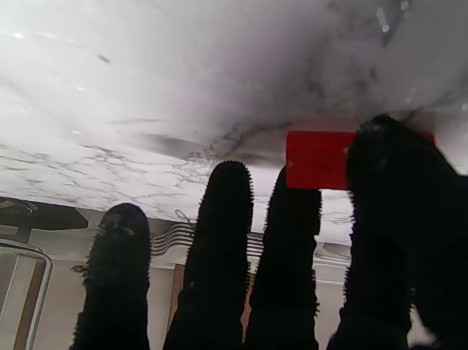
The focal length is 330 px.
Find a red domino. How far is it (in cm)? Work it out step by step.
Location: (316, 159)
Edges: (318, 189), (320, 131)
Span in pixels = √((320 - 318)² + (189 - 131)²) = 58 px
Real span ≈ 1.8 cm
Depth = focal length × real span / span in pixels = 330 × 1.8 / 58 = 10.2 cm
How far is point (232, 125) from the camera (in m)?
0.103
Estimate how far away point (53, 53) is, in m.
0.072
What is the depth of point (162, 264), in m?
0.472
